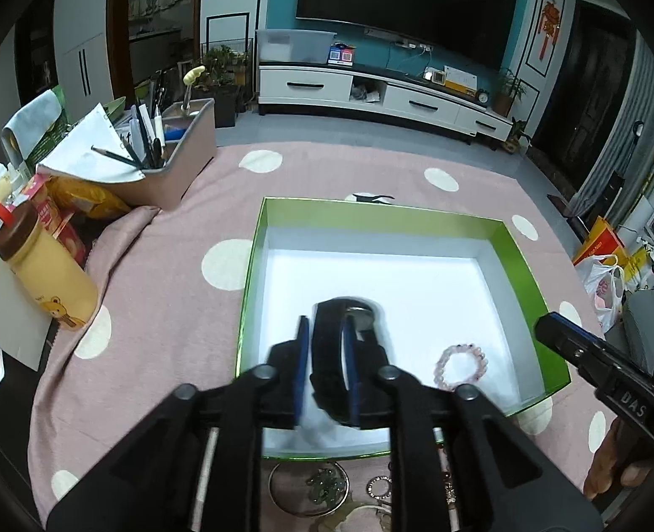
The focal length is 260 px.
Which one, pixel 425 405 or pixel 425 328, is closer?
pixel 425 405

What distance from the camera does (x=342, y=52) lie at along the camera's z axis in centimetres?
125.4

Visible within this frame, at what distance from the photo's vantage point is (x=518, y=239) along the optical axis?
0.358 metres

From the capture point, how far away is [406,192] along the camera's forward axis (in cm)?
38.2

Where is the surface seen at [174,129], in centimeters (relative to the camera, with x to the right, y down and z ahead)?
(-23.1, -20.4, 30.2)

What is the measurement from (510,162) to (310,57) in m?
1.875

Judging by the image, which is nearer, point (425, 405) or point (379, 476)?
point (425, 405)

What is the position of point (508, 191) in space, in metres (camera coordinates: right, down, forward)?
(0.406, -0.161, 0.457)

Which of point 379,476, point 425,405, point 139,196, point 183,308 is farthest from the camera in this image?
point 139,196

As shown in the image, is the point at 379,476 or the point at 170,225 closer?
the point at 379,476

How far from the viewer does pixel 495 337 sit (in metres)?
0.240

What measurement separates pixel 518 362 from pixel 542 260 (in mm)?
238

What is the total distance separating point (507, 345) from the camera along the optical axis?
0.234 m

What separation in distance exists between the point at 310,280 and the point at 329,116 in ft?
5.532

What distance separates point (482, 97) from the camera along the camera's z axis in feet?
4.884

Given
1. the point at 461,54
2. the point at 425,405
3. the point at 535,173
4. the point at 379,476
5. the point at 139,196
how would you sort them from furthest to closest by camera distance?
the point at 535,173 > the point at 461,54 > the point at 139,196 > the point at 379,476 > the point at 425,405

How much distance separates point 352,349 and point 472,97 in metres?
2.321

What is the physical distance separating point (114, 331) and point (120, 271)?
3.05 inches

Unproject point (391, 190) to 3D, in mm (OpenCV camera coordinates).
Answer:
(99, -116, 379)

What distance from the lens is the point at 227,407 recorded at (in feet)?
0.201

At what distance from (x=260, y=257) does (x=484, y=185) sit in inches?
18.60

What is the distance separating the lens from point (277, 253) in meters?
0.274

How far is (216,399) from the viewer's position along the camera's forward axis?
0.228 feet
